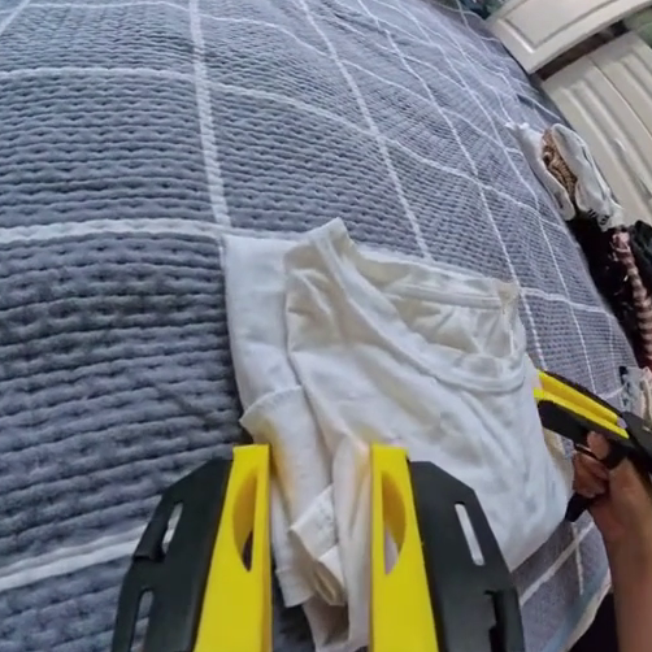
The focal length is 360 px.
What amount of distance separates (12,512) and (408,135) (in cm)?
54.8

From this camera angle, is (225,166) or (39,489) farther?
(225,166)

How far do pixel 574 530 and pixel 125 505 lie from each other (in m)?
0.52

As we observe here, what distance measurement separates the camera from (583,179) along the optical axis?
72.8cm

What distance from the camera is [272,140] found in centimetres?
31.2

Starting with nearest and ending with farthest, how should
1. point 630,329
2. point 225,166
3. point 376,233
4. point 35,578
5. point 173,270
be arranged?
point 35,578
point 173,270
point 225,166
point 376,233
point 630,329

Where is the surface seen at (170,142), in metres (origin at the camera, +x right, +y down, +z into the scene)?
(-0.109, -0.142, 0.248)

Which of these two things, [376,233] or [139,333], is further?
[376,233]

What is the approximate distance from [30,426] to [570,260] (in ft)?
2.83

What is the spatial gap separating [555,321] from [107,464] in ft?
1.97

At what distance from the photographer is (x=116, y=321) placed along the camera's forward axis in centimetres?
17.8

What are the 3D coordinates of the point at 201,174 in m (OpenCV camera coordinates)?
(-0.086, -0.113, 0.252)

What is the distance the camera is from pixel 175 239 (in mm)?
217

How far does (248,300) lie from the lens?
20.7 centimetres

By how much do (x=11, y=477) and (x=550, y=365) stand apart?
57.0 cm

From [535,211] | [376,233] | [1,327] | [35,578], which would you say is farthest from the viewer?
[535,211]

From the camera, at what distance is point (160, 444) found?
0.531 ft

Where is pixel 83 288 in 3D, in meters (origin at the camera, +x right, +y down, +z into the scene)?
(-0.127, -0.028, 0.174)

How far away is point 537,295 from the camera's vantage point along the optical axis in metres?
0.51

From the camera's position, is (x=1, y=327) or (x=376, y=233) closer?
(x=1, y=327)

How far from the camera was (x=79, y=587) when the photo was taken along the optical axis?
10.9 cm

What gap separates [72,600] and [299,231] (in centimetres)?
27.3

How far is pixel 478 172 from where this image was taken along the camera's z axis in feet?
1.80
